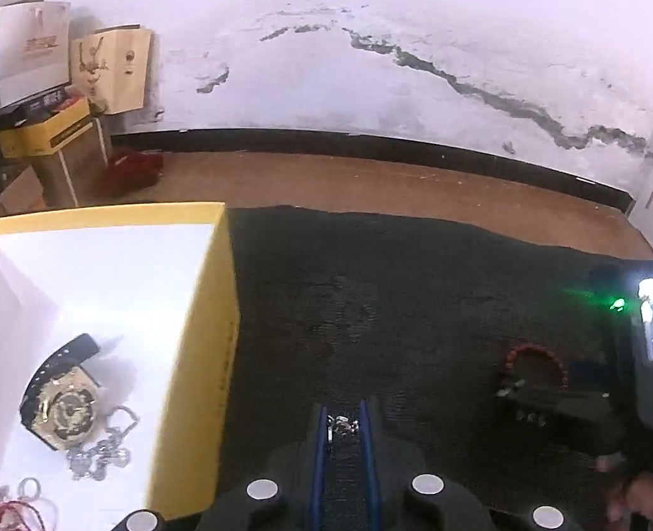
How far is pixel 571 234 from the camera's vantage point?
1.31 m

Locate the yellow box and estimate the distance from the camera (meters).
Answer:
(204,387), 0.187 meters

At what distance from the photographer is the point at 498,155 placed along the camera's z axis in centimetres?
149.8

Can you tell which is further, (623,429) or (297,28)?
(297,28)

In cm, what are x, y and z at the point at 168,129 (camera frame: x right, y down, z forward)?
(-67.1, -59.6, 149.0)

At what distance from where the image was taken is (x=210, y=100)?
1.41 m

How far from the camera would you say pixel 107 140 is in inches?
50.30

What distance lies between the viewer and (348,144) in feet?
5.00

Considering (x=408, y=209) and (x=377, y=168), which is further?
(x=377, y=168)

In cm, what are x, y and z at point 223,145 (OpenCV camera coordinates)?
(-43.0, -51.1, 153.4)

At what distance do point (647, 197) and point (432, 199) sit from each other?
1145mm

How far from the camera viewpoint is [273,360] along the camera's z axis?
28.1 centimetres

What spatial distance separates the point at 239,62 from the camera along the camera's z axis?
1313 millimetres

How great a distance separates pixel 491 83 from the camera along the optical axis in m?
1.31

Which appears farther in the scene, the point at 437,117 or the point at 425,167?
the point at 425,167

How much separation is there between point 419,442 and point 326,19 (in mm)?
1409

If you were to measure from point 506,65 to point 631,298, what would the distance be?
1.46 metres

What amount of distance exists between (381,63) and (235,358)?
4.431 ft
